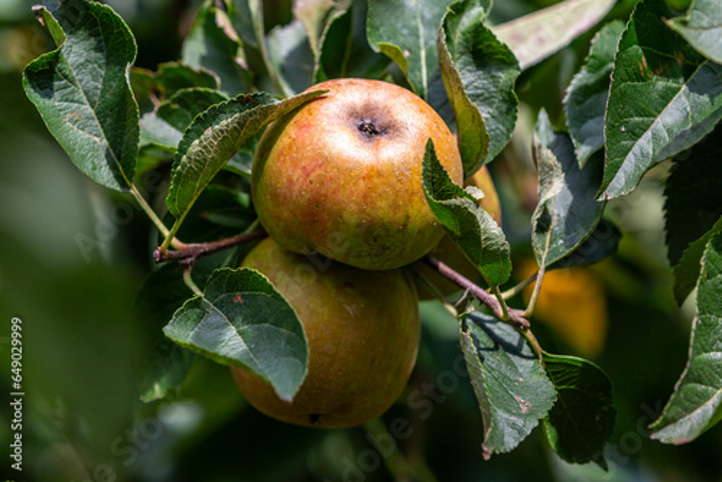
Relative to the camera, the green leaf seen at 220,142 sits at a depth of 372 mm.
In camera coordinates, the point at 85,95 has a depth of 407 mm.
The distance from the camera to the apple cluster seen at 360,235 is 372 mm.
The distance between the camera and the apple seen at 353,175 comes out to 368 mm.
